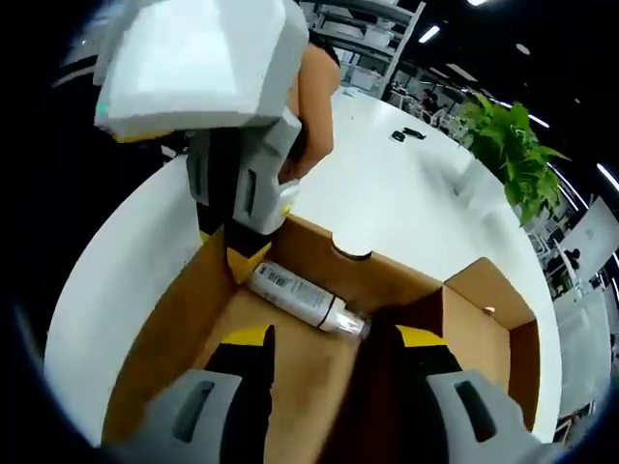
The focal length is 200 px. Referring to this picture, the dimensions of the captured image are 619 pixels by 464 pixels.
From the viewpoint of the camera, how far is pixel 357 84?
5.549 ft

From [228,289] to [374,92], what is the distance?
2.317 metres

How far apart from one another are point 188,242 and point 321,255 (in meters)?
0.160

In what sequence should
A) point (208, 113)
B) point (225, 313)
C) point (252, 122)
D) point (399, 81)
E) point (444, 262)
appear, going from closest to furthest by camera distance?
1. point (208, 113)
2. point (252, 122)
3. point (225, 313)
4. point (444, 262)
5. point (399, 81)

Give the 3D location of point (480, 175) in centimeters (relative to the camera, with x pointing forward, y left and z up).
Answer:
(37.8, -38.5, 15.0)

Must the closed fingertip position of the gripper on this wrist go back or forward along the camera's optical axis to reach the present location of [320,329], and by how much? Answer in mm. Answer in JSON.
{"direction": "forward", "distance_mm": 49}

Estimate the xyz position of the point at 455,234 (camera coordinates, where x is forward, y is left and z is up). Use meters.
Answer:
(0.355, -0.267, 0.004)

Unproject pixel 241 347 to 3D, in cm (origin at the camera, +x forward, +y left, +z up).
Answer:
(7.8, 3.8, -5.1)

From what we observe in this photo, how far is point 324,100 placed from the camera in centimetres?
8.9

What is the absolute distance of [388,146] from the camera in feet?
1.770

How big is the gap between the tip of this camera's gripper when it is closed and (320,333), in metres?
0.060

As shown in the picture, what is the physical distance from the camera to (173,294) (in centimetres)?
8.4

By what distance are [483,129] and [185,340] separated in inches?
23.32

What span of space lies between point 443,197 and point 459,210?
0.185ft

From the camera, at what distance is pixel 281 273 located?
0.170m

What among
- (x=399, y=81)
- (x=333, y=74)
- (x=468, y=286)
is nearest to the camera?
(x=333, y=74)

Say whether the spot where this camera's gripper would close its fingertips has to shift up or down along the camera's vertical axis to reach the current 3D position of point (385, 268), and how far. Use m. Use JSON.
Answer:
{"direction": "up", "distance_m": 0.033}

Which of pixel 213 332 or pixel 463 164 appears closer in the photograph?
pixel 213 332

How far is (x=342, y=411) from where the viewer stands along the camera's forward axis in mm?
130

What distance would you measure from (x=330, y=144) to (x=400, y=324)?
0.484 feet

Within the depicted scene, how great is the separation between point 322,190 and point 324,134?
218 mm

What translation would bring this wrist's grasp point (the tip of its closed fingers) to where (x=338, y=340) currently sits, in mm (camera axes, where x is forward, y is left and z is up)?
(46, -2, -43)

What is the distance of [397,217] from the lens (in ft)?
1.072

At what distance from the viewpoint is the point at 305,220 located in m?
0.135

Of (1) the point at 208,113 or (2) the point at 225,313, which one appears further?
(2) the point at 225,313

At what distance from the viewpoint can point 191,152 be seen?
0.333ft

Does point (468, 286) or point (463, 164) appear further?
point (463, 164)
